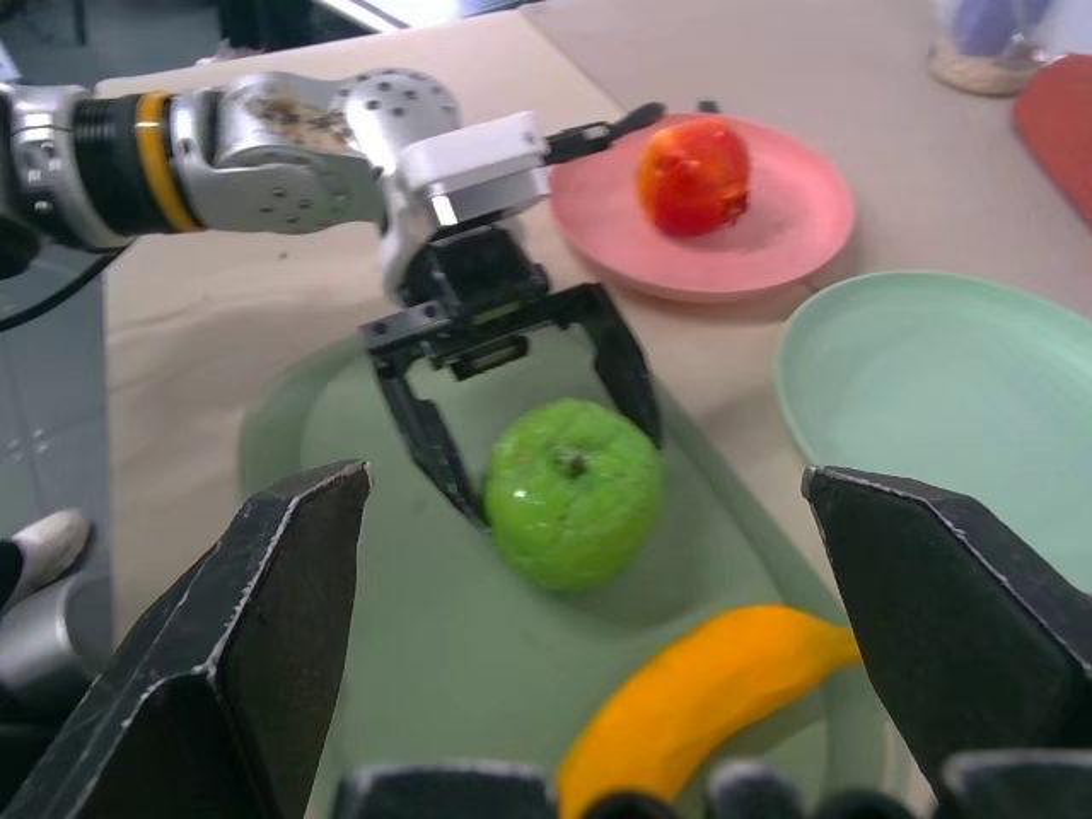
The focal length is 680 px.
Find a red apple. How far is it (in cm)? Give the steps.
Pixel: (695, 166)
Opposite edges: (692, 120), (692, 234)
Size in the image = 234 − 120 = 114 px
Actual size ≈ 6.7 cm
Distance = focal length × actual size ÷ size in the image = 680 × 6.7 ÷ 114 = 40.0 cm
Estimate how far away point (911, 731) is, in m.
0.08
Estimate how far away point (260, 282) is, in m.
0.41
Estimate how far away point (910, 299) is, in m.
0.38
